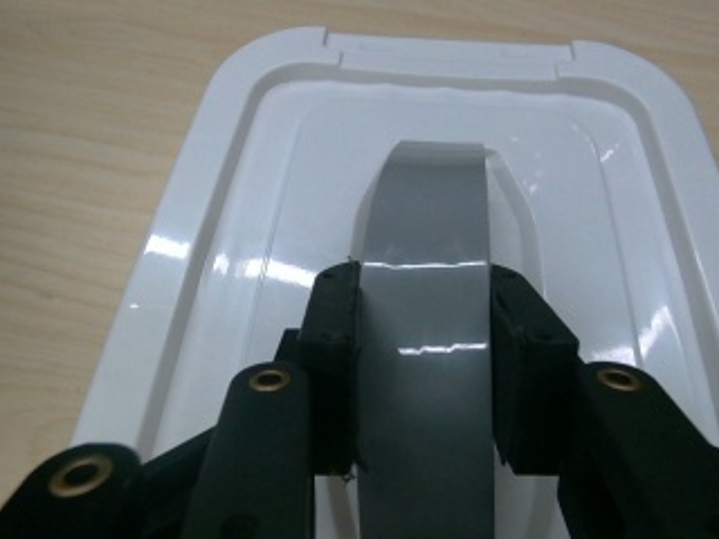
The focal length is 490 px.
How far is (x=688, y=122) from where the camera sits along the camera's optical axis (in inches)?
6.87

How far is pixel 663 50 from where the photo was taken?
21.7 centimetres

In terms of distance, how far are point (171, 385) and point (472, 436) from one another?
0.322 feet

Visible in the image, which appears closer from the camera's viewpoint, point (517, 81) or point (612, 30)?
point (517, 81)

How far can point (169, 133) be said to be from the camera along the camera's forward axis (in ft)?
0.672

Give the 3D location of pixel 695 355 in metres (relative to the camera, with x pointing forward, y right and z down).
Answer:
(0.137, 0.096, 0.025)

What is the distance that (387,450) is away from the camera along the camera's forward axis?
0.077 metres

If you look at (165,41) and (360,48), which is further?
(165,41)

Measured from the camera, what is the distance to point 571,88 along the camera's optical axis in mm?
181

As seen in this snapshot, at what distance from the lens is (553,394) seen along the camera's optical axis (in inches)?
2.75

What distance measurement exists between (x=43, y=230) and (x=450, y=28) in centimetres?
19.6

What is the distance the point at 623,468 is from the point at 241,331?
121 millimetres

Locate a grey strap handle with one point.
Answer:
(425, 212)

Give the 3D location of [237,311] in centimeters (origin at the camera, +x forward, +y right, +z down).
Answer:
(15.6, -3.9, 1.3)

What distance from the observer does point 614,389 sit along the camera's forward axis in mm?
64

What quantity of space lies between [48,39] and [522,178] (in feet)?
0.771

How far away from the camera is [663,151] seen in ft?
0.541

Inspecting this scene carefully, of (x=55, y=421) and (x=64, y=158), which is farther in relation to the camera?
(x=64, y=158)
